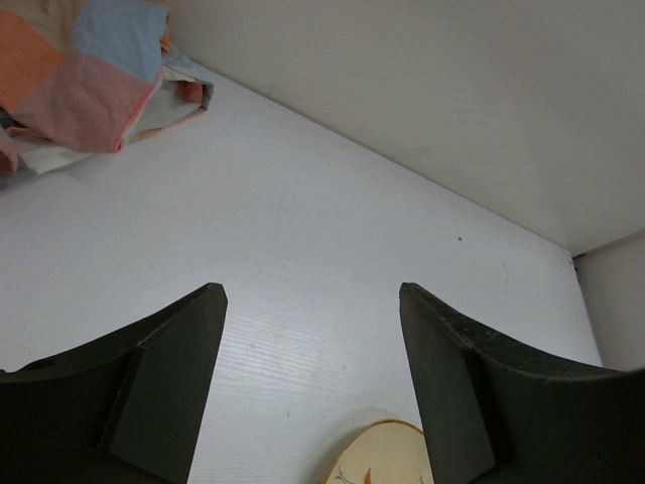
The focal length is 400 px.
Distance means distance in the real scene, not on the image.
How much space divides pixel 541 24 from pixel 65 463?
57.9 cm

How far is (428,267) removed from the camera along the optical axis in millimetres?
619

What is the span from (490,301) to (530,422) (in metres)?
0.664

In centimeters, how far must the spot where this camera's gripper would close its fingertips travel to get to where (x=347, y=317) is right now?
35.6

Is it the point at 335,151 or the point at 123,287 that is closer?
the point at 123,287

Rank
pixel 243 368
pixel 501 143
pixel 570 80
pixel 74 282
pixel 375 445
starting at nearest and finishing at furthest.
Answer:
pixel 74 282 < pixel 243 368 < pixel 375 445 < pixel 570 80 < pixel 501 143

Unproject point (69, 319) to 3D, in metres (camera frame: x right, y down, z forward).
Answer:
(-0.223, 0.062, 0.339)

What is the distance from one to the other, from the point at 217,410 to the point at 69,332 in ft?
0.487

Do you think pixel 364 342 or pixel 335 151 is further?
pixel 335 151

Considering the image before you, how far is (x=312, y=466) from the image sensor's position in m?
0.398

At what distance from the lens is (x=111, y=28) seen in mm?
397

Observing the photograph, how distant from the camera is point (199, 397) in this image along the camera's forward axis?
11.9cm

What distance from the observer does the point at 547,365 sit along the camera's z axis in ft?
0.227

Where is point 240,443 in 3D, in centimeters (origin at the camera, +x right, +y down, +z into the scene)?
(-8.1, 18.5, 37.2)

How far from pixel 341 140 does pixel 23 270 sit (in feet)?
1.480

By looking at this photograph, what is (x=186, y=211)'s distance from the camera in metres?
0.439

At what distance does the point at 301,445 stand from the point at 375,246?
284 millimetres

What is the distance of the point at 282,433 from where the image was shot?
39.7 cm

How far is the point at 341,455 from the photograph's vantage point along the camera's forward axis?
15.72 inches

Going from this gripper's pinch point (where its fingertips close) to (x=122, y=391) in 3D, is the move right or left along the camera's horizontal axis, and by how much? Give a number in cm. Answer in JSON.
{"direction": "left", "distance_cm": 3.3}

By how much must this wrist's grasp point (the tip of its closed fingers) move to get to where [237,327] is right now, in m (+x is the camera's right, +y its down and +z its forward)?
(-0.087, 0.068, 0.267)

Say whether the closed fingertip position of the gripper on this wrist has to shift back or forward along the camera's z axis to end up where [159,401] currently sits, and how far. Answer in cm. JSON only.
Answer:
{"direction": "back", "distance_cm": 5.9}

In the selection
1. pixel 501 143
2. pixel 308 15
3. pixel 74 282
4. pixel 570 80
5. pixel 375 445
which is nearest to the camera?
pixel 74 282

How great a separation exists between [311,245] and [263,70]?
250 mm

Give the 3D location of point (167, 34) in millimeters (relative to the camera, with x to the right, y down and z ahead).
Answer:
(-188, -254, 466)

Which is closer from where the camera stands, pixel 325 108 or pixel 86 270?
pixel 86 270

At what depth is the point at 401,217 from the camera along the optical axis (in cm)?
63.1
